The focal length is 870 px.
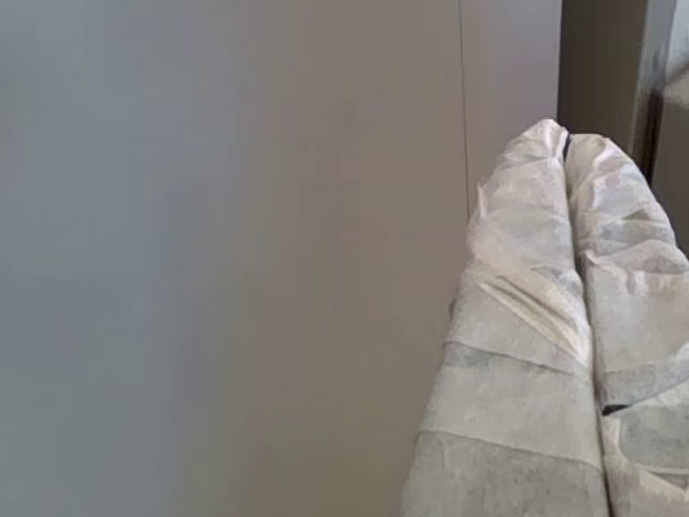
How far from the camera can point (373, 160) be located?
0.34 metres

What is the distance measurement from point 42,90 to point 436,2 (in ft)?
0.48

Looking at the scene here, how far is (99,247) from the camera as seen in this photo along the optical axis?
28.0cm

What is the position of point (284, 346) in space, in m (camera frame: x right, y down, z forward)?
(-0.024, 0.035, 0.368)

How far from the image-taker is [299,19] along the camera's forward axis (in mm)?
283

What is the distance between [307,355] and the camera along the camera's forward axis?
384mm

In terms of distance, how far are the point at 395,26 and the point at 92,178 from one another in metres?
0.12

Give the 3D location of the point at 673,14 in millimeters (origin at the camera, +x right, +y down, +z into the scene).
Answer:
(166, -124, 419)

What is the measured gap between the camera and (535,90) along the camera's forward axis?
15.74 inches

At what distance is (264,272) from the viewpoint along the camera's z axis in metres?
0.34

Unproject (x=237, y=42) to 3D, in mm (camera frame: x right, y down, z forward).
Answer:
(-32, -66, 272)

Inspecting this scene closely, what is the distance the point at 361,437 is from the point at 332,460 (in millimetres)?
19

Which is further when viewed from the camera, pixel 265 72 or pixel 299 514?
pixel 299 514

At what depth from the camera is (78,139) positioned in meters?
0.26

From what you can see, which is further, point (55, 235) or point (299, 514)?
point (299, 514)

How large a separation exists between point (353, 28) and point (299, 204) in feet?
0.22

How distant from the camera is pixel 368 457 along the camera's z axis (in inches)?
18.42

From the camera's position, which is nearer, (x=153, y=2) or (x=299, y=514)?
(x=153, y=2)

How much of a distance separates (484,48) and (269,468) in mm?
208

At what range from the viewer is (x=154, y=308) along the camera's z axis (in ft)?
1.01

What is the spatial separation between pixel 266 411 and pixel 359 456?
0.09m
